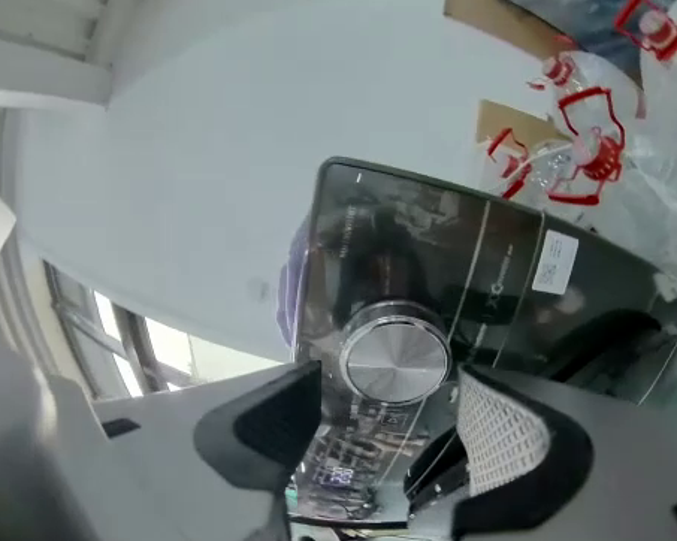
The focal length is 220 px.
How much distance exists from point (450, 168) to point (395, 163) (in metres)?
0.22

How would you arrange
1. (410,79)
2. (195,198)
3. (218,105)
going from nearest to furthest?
(410,79) < (218,105) < (195,198)

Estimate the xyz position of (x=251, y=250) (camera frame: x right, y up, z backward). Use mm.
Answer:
(-366, 81, -949)

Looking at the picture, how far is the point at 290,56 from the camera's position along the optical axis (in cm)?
66.0

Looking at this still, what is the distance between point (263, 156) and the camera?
31.85 inches

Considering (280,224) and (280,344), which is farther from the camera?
(280,344)

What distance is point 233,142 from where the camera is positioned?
0.80 meters

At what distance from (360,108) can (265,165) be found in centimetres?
41.9

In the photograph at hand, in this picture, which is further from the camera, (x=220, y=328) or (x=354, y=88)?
(x=220, y=328)

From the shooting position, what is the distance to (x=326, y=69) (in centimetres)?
66.6

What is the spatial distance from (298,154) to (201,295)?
0.80 metres

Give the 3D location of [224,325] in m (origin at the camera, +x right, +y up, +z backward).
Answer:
(-0.574, -0.274, -1.112)

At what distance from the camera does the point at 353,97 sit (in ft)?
2.28

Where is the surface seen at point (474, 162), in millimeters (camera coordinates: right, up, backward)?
(513, 423, -704)

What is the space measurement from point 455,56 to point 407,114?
0.34 m

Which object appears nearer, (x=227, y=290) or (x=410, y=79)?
(x=410, y=79)

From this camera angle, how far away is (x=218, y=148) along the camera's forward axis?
81.4 centimetres

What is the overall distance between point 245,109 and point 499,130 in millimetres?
988

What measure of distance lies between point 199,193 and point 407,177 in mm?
1036

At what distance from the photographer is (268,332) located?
3.584 feet

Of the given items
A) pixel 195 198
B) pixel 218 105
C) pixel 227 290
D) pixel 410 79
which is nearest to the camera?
pixel 410 79

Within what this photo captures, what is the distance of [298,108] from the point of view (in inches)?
28.81

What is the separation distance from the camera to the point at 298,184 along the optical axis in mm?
832
